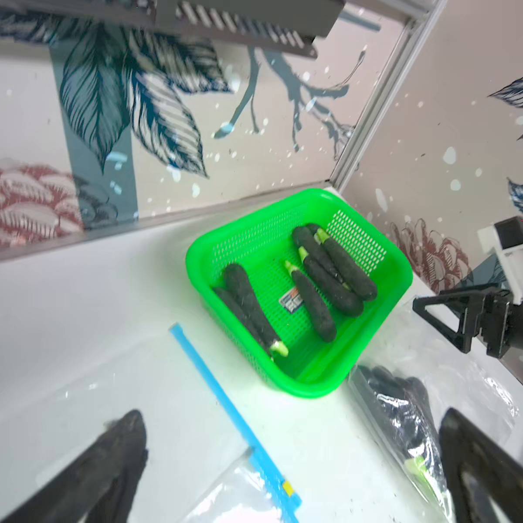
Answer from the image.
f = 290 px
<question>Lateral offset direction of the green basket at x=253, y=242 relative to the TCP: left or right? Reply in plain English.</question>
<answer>Compared with the jaws, the green basket at x=253, y=242 is off to the left.</answer>
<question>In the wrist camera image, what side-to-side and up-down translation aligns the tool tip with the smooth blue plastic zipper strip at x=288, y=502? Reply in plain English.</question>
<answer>Lining up the fingers on the smooth blue plastic zipper strip at x=288, y=502 means moving them 0.3 cm to the left and 31.1 cm down.</answer>
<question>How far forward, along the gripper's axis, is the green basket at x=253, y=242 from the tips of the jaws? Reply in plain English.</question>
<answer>The axial distance from the jaws to the green basket at x=253, y=242 is 41.2 cm.</answer>
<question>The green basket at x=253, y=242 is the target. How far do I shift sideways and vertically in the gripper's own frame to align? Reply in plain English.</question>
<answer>The alignment correction needed for the green basket at x=253, y=242 in the end effector's frame is 6.5 cm to the left and 12.7 cm down.</answer>
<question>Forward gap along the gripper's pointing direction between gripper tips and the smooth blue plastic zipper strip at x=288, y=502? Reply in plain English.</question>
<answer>Projected onto the approach axis, the distance from the fingertips to the smooth blue plastic zipper strip at x=288, y=502 comes to 12.4 cm.</answer>
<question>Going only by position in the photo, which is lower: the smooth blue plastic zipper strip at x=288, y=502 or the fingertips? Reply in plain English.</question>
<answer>The smooth blue plastic zipper strip at x=288, y=502 is lower in the photo.</answer>
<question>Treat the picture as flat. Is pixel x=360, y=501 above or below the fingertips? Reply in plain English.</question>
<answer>Pixel x=360, y=501 appears below the fingertips in the picture.</answer>
